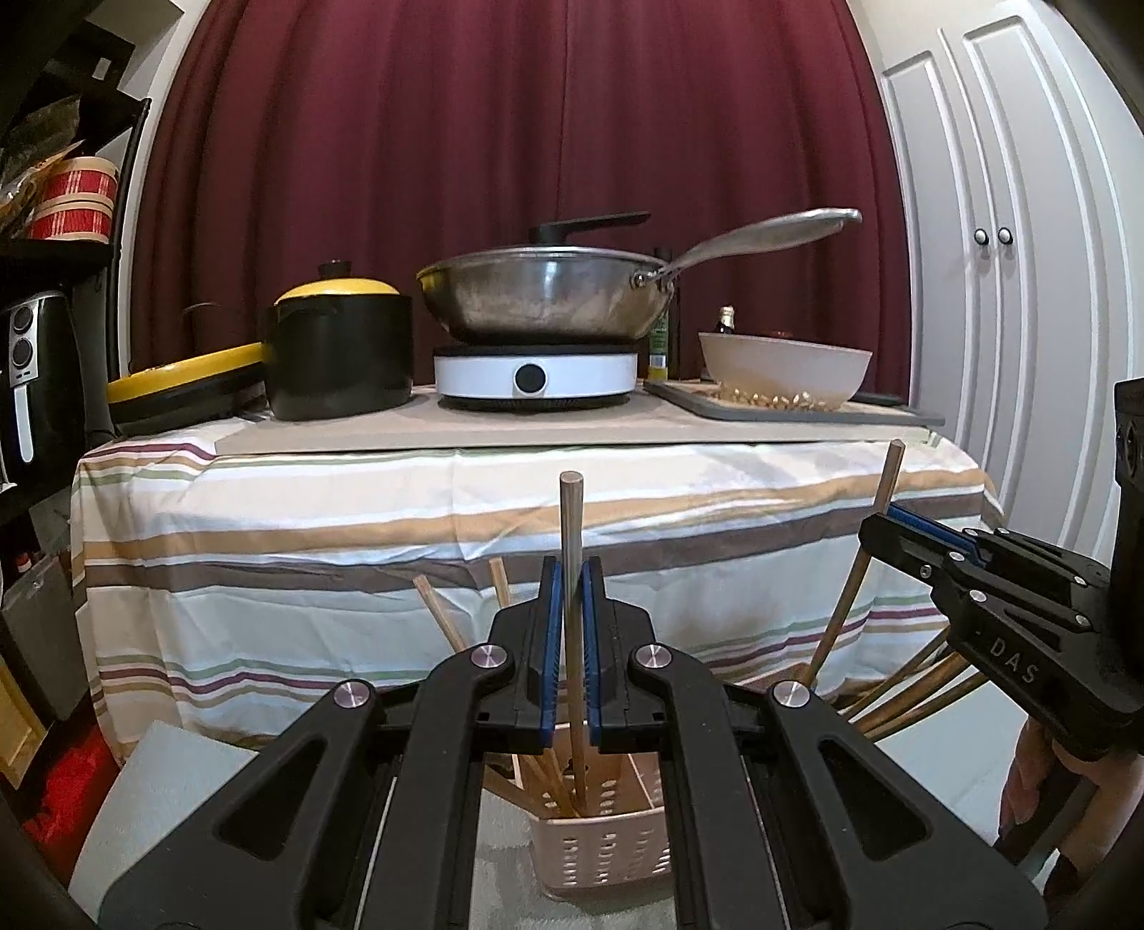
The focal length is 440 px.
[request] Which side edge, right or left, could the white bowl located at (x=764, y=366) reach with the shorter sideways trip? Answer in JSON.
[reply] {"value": "right"}
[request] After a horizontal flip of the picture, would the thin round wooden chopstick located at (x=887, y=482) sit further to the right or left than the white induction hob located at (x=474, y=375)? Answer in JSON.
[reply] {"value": "left"}
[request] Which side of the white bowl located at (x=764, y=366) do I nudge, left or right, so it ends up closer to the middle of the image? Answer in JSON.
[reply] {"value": "right"}
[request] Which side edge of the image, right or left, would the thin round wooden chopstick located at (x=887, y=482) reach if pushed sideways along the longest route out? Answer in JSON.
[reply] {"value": "left"}
